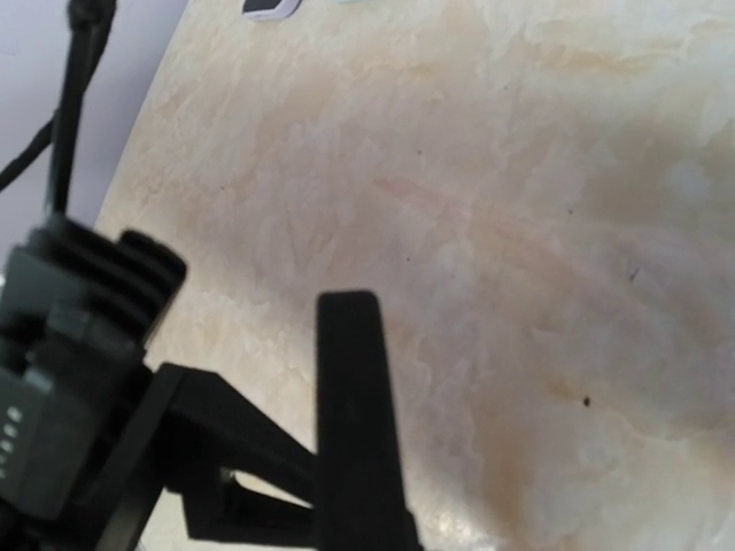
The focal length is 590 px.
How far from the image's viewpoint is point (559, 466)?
19.5 centimetres

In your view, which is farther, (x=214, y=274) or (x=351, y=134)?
(x=214, y=274)

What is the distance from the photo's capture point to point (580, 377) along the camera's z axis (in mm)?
197

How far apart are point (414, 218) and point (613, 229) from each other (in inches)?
3.87

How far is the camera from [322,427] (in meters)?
0.082

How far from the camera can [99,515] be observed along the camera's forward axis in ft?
0.415

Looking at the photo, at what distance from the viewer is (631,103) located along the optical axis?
0.676 feet

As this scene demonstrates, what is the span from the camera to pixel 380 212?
0.953 feet

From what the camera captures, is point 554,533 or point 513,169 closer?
point 554,533

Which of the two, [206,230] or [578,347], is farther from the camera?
[206,230]

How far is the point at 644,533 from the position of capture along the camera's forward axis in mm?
168

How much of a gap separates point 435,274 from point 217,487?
0.130 m

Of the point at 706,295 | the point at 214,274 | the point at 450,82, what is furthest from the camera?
the point at 214,274

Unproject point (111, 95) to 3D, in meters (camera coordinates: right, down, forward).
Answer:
(-0.282, -0.203, 0.616)

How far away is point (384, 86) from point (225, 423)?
0.214 meters

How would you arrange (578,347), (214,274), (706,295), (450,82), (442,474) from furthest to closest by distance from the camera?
(214,274), (450,82), (442,474), (578,347), (706,295)

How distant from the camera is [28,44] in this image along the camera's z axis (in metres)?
0.543

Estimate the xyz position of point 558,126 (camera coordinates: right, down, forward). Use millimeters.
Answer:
(80, -61, 227)

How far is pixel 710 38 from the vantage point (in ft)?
0.614

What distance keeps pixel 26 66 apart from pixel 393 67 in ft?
1.494

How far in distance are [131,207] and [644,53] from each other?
47.3cm

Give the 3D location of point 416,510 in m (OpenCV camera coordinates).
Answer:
(0.023, 0.097, 0.233)

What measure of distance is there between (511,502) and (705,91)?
16.5 cm
